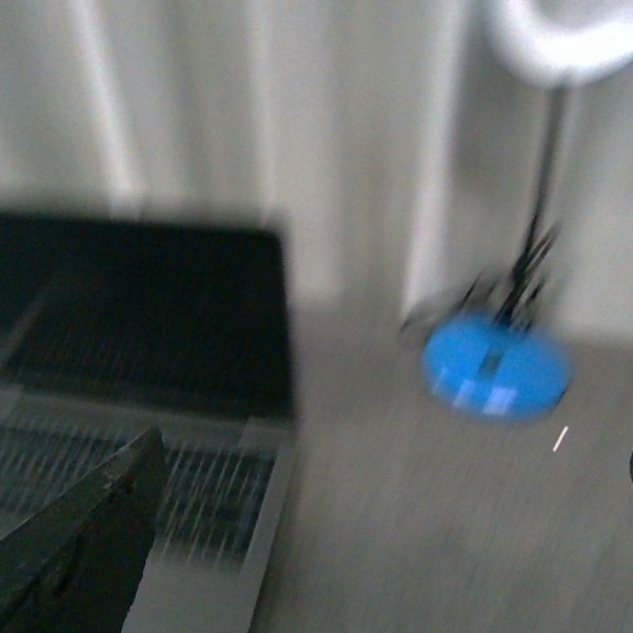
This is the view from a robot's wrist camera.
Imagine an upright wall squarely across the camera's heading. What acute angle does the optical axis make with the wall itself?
54°

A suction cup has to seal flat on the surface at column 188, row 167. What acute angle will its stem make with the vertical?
88°

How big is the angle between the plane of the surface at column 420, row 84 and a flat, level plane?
87°

